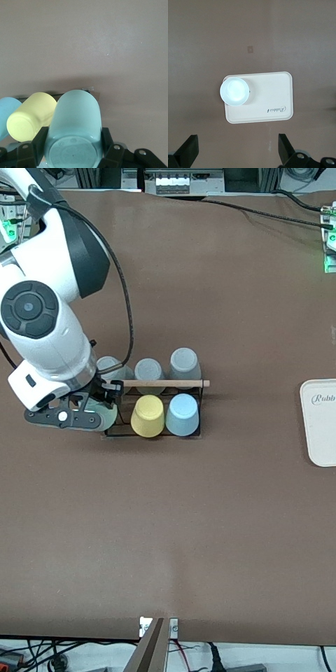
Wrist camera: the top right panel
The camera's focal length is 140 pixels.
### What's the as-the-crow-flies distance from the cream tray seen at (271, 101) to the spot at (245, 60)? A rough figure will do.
21 cm

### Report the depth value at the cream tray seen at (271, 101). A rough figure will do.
61 cm

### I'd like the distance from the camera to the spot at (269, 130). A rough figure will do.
63 cm

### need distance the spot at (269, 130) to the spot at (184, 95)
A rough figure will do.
42 cm

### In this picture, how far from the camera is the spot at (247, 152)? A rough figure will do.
63 cm

